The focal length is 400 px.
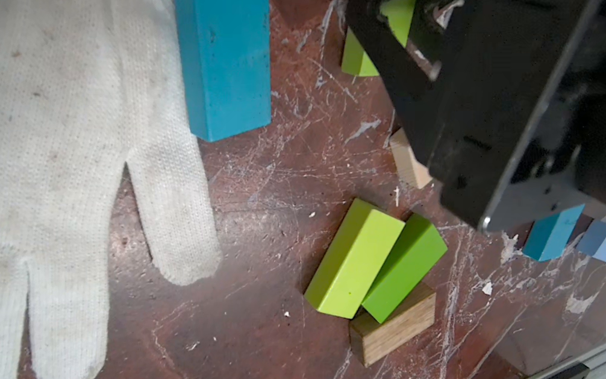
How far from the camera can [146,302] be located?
17.4cm

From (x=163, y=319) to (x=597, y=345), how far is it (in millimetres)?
591

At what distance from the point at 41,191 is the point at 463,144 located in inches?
5.10

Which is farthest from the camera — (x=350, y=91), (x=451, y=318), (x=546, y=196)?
(x=451, y=318)

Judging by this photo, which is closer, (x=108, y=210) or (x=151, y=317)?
(x=108, y=210)

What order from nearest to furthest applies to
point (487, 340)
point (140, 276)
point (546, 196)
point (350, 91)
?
point (546, 196) → point (140, 276) → point (350, 91) → point (487, 340)

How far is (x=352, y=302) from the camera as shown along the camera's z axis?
23.3cm

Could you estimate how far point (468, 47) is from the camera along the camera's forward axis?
0.325 ft

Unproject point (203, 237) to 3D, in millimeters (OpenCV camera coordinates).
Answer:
(-45, 20, 172)

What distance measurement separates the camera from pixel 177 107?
14.8cm

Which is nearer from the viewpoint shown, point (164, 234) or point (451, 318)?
point (164, 234)

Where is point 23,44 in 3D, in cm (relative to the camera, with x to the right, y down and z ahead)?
(-8.3, -4.0, 11.2)

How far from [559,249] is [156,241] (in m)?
0.322

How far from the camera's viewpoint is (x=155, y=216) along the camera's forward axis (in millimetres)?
156

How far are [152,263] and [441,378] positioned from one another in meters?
0.299

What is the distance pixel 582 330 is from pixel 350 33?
488 mm

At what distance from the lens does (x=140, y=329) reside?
17.7 cm

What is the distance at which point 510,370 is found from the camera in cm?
44.4

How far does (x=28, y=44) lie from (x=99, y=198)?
0.174 feet

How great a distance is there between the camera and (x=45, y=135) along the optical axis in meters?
0.124

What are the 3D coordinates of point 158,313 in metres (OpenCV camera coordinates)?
(-0.069, 0.055, 0.180)

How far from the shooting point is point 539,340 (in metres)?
0.452

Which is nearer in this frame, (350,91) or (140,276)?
(140,276)
